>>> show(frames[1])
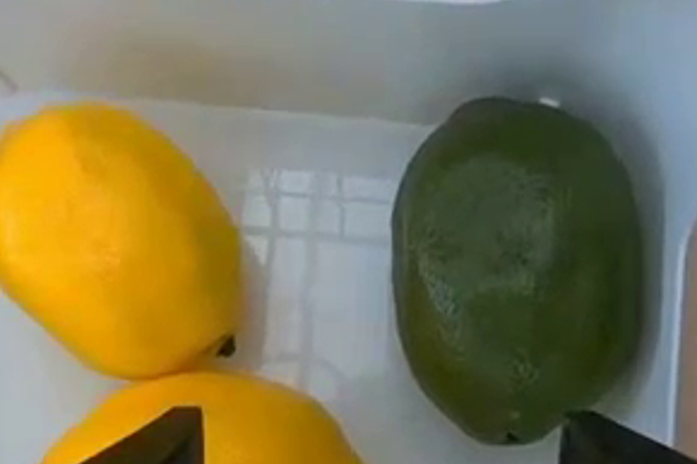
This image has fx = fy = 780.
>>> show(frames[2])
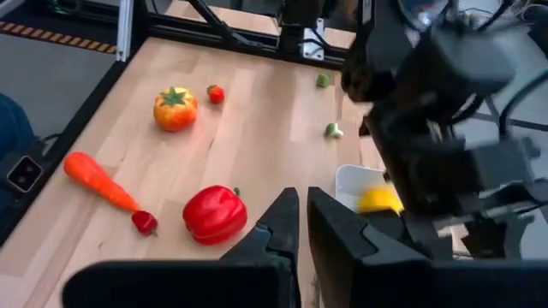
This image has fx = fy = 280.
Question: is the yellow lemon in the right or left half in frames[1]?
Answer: left

